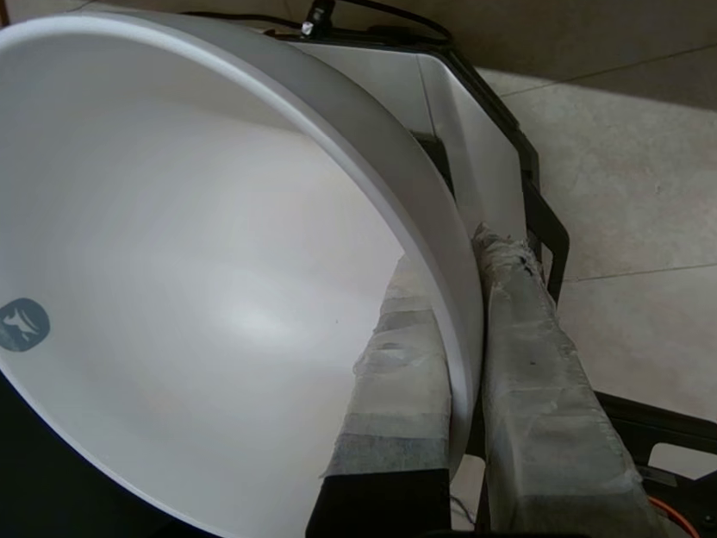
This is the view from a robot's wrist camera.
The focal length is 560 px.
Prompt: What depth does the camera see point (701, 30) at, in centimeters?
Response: 72.1 centimeters.

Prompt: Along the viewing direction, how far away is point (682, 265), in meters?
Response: 0.866 meters.

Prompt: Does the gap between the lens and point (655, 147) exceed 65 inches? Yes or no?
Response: No.

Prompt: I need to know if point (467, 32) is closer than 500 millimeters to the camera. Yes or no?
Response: No.

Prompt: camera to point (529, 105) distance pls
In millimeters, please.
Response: 849 millimeters.

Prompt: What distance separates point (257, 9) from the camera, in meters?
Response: 0.947 meters.

